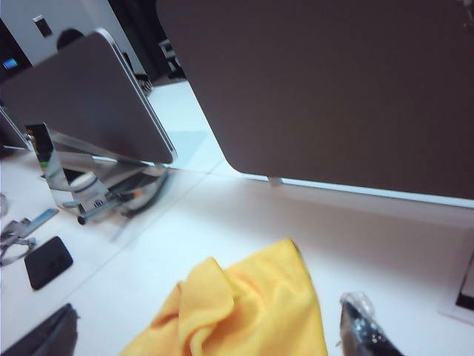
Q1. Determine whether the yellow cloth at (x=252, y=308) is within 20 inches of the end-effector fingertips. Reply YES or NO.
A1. YES

